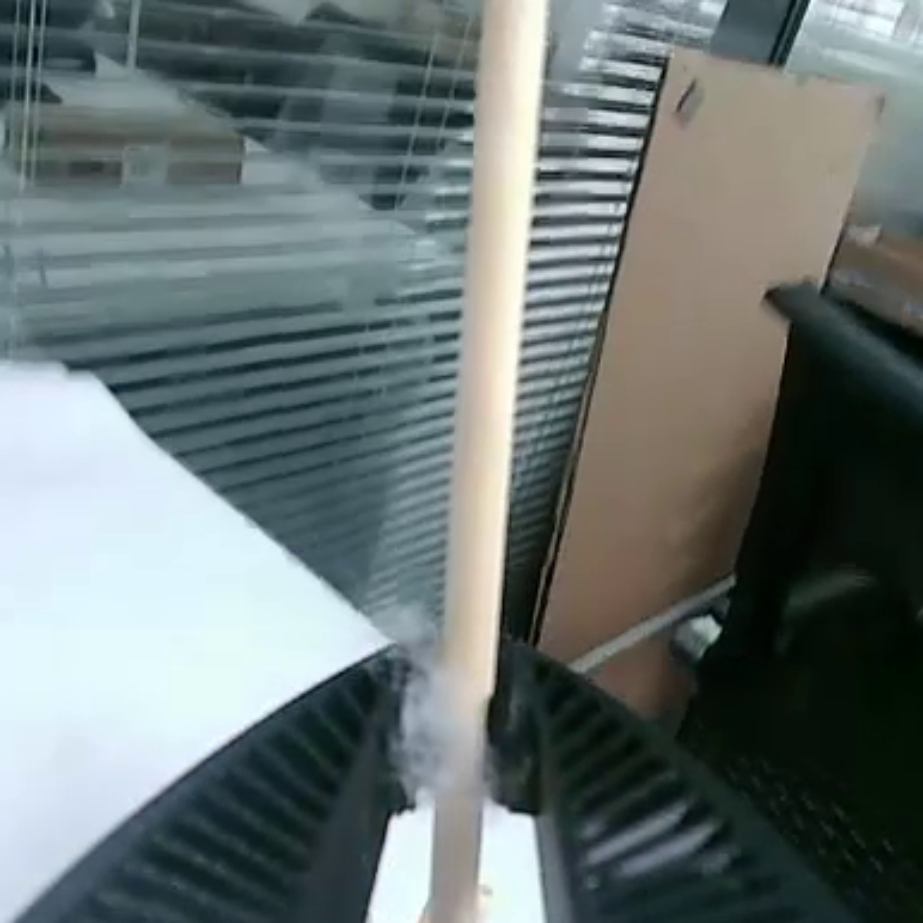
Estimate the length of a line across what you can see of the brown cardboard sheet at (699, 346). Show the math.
Real size ≈ 67.2 cm
Endpoints: (617, 635), (778, 71)
Apparent size = √((778 − 617)² + (635 − 71)²) = 587 px
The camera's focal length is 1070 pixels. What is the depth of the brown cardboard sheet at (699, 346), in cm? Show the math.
Depth = focal length × real size / apparent size = 1070 × 67.2 / 587 = 122.5 cm
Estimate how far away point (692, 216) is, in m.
1.130
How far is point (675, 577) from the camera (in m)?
1.408
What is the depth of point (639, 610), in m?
1.364
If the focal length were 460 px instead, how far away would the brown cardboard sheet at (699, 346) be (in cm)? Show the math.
Depth = focal length × real size / apparent size = 460 × 67.2 / 587 = 52.7 cm
